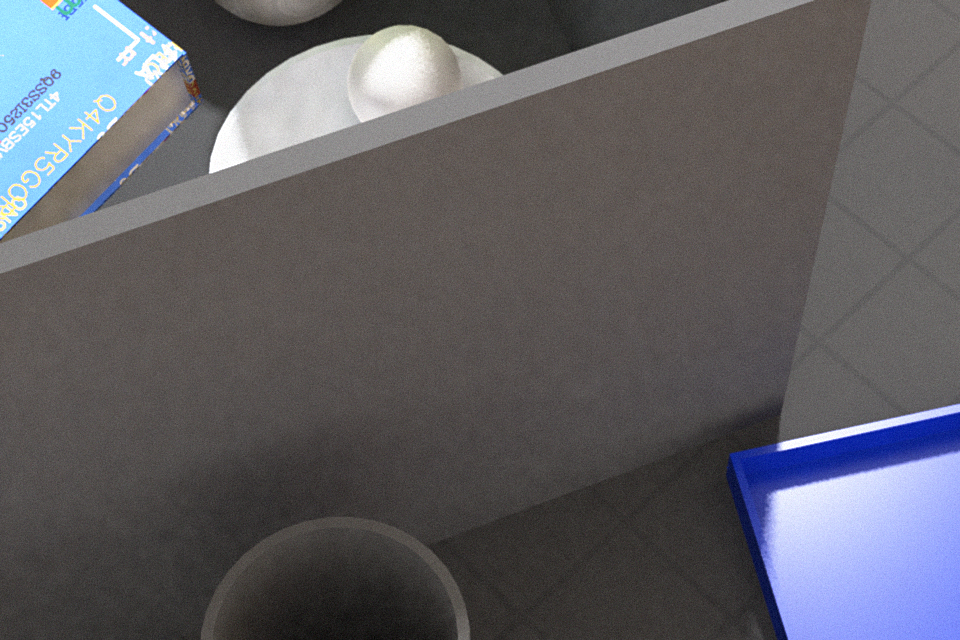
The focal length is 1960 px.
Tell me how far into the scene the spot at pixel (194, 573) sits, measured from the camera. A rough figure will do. 58 cm
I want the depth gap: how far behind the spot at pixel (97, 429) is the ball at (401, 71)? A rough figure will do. 17 cm
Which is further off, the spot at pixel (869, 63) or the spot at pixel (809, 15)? The spot at pixel (869, 63)
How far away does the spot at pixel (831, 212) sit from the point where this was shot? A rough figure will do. 68 cm
